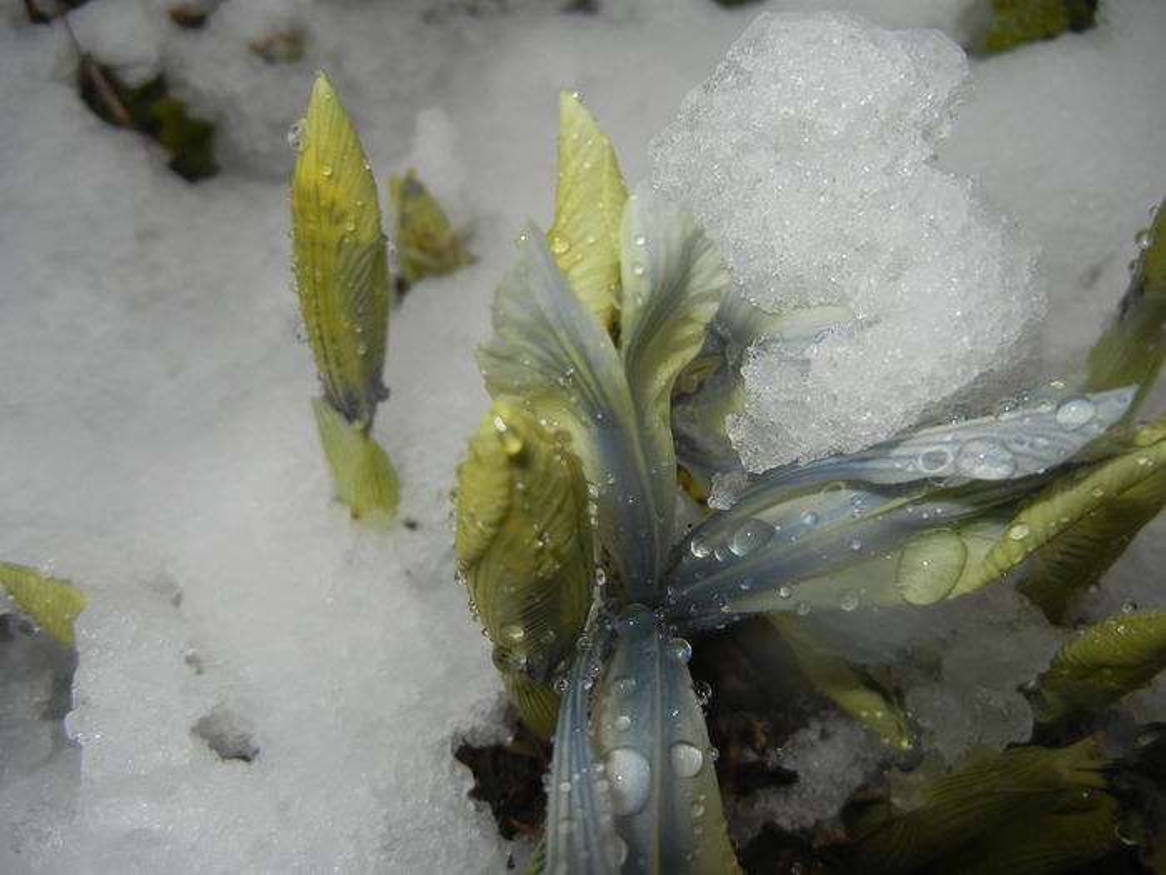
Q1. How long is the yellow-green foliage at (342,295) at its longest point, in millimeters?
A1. It comes to about 55mm.

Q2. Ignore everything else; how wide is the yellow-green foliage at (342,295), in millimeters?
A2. Around 11mm, I'd say.

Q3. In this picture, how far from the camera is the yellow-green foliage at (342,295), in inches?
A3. 6.7in or so.

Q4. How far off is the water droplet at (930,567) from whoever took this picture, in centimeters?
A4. Depth: 14.4cm.

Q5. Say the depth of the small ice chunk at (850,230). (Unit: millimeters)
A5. Approximately 157mm.

